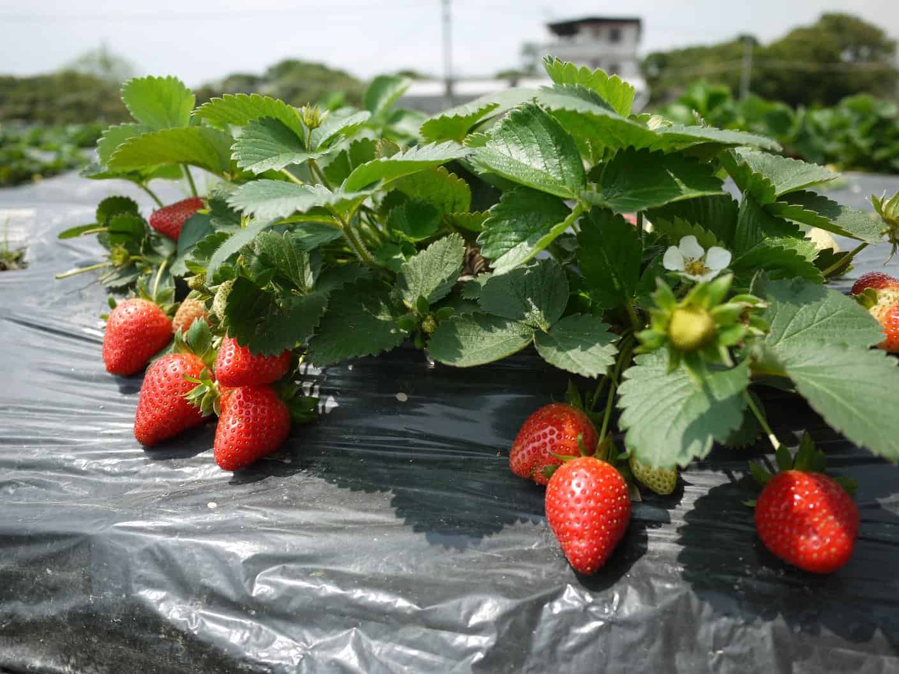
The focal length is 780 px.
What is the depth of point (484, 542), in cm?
30.8
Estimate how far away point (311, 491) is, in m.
0.34
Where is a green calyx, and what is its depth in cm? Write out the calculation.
Location: (701, 321)
Endpoints: (637, 332), (766, 306)
Size in the image = √((766 - 637)² + (332 - 306)²) = 132 px
Actual size ≈ 4.2 cm
Distance from the camera = focal length × actual size / size in the image = 780 × 4.2 / 132 = 24.8 cm
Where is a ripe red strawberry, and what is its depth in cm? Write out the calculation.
Location: (588, 510)
Endpoints: (586, 456), (590, 572)
Size in the image = √((590 - 586)² + (572 - 456)²) = 116 px
Actual size ≈ 4.3 cm
Distance from the camera = focal length × actual size / size in the image = 780 × 4.3 / 116 = 28.9 cm
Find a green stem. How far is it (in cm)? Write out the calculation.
Location: (614, 383)
Endpoints: (599, 440), (629, 334)
Size in the image = √((629 - 599)² + (440 - 334)²) = 110 px
Actual size ≈ 4.7 cm
Distance from the camera = focal length × actual size / size in the image = 780 × 4.7 / 110 = 33.3 cm
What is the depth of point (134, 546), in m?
0.32
